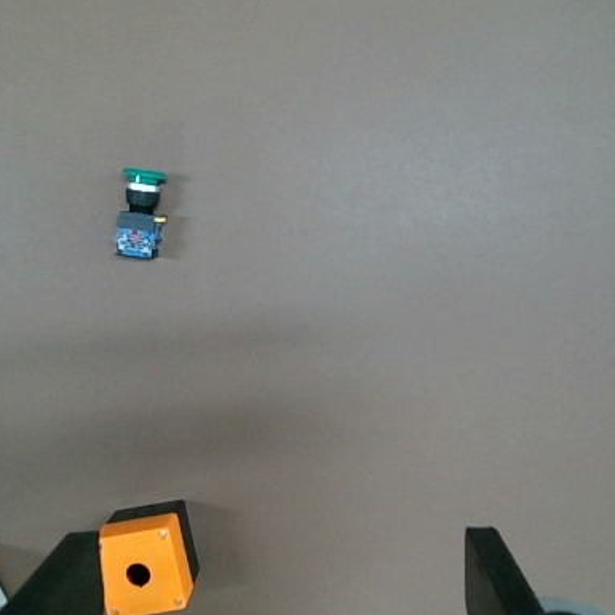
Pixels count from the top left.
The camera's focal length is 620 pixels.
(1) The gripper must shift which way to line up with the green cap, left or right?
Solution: left
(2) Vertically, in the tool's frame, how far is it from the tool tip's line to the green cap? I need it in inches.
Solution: 5.4 up
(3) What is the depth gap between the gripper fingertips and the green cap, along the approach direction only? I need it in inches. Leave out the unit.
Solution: 15.8
